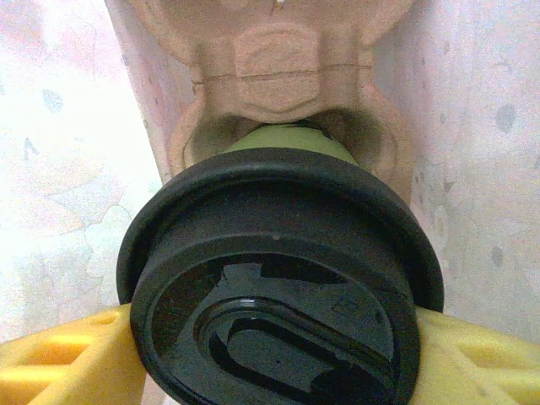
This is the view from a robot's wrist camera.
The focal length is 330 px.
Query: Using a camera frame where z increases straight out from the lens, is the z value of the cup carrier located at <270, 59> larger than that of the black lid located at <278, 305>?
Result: Yes
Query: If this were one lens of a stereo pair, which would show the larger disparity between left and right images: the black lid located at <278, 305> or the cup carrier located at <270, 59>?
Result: The black lid
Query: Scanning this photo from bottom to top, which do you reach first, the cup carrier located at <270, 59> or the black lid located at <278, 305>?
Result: The black lid
